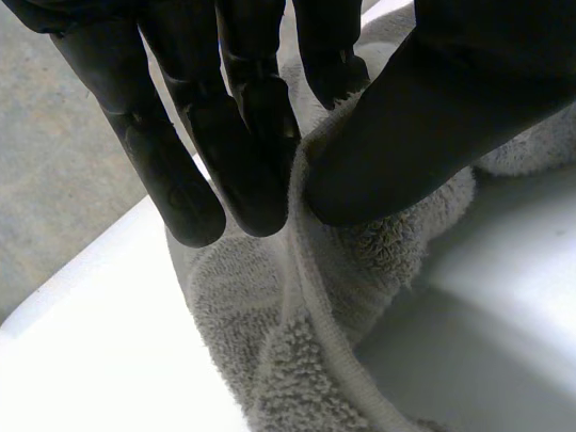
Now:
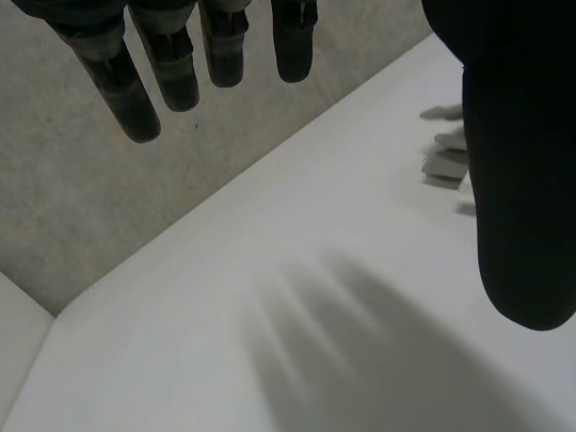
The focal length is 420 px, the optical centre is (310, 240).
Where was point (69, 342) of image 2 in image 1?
[13, 353]
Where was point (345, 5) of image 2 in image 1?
out of view
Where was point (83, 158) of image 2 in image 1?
[12, 149]
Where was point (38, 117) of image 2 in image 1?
out of view
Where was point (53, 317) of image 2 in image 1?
out of view
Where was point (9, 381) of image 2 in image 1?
out of view
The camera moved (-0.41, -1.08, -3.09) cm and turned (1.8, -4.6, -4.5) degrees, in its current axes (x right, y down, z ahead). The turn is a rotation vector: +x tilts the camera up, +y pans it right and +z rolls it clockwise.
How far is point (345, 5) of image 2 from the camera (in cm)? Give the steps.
Same point in image 1: out of view, so can't triangulate
Depth ≈ 66.4 cm
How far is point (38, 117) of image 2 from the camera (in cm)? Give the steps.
Same point in image 1: out of view, so can't triangulate
Depth ≈ 57.1 cm
